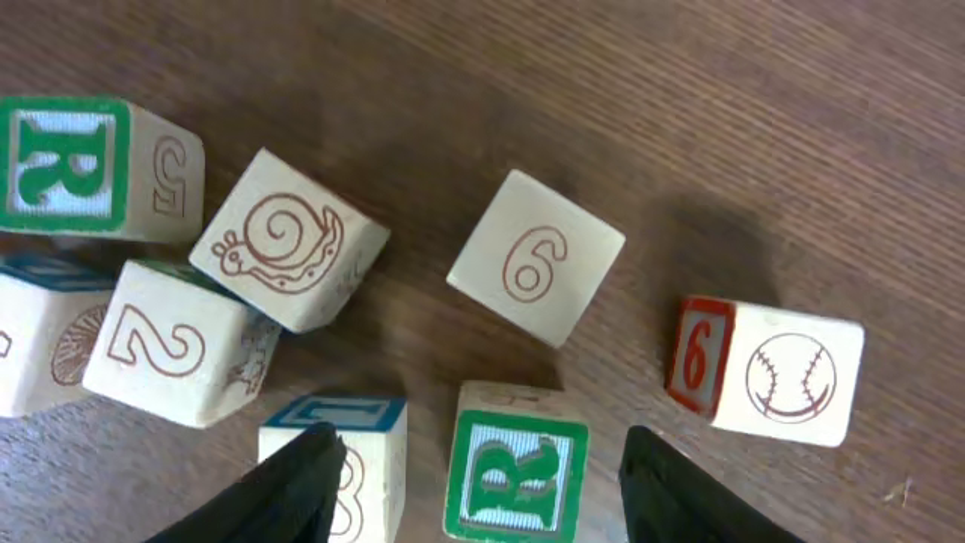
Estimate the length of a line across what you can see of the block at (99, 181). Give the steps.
Physical size ≈ 3.0 cm
Endpoints: (98, 236), (103, 99)
Apparent size = sqrt((103 - 98)^2 + (236 - 99)^2) = 137 px
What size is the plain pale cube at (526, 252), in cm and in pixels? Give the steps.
Physical size ≈ 3.0 cm
Endpoints: (478, 223), (594, 294)
Apparent size = sqrt((594 - 478)^2 + (294 - 223)^2) = 136 px
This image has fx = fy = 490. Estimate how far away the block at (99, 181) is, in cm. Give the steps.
Depth = focal length * physical size / apparent size = 490 * 3.0 / 137 = 10.7 cm
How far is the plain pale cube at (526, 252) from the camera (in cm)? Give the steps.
Depth = focal length * physical size / apparent size = 490 * 3.0 / 136 = 10.8 cm
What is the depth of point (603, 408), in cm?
14.0
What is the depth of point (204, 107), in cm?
14.0
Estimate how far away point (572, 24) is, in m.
0.142
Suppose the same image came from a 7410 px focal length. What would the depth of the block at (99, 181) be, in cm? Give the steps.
Depth = focal length * physical size / apparent size = 7410 * 3.0 / 137 = 162.3 cm
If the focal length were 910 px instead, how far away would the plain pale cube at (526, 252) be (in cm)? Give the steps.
Depth = focal length * physical size / apparent size = 910 * 3.0 / 136 = 20.1 cm
